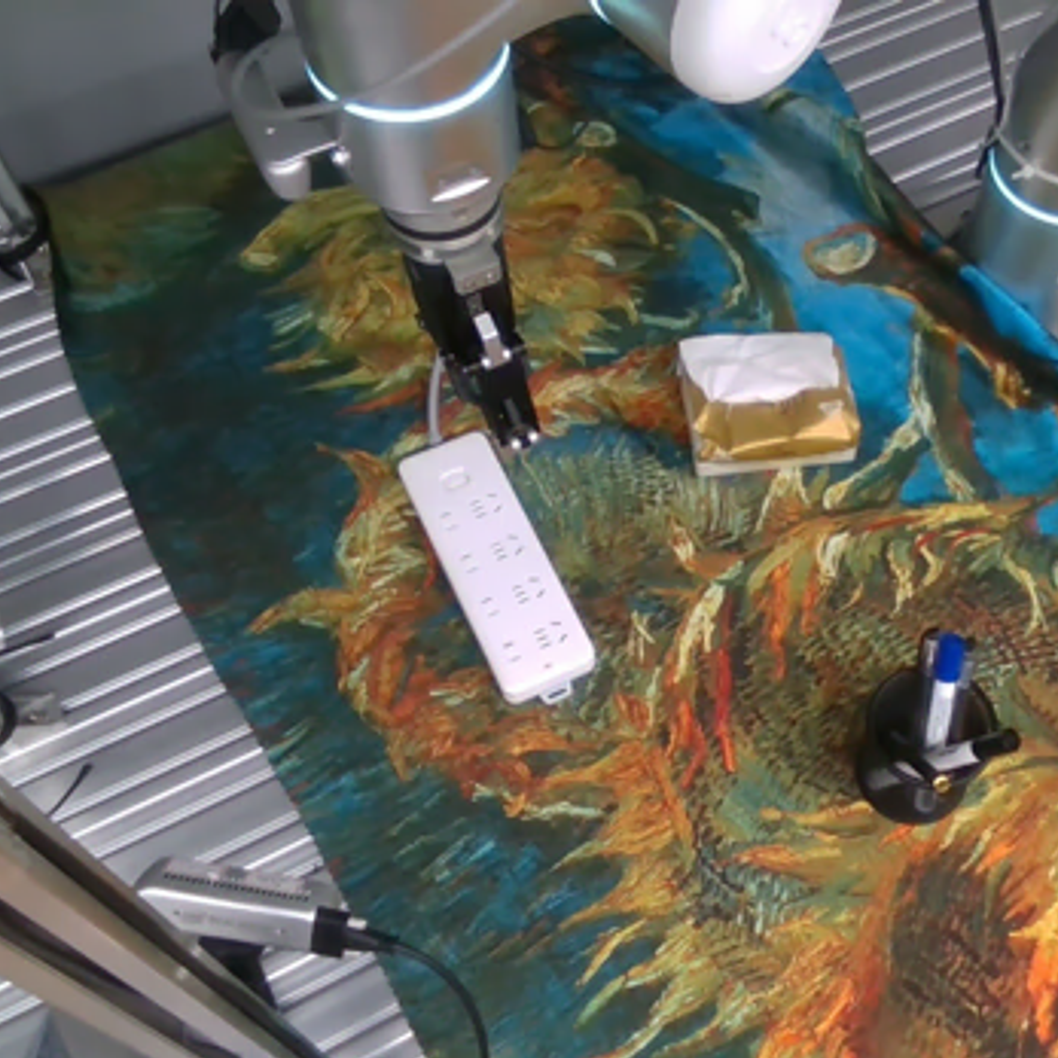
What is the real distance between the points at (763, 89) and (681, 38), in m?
0.057
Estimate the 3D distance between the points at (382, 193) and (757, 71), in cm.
21.4
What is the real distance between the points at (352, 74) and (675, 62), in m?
0.153
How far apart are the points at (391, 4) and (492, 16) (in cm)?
6.1
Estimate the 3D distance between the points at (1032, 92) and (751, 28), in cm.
45.6
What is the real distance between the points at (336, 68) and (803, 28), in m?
0.218
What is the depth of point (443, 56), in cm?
65.5
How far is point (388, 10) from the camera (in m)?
0.622
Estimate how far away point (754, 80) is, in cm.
64.9
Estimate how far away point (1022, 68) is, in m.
1.023
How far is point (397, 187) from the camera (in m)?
0.724
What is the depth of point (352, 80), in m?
0.661
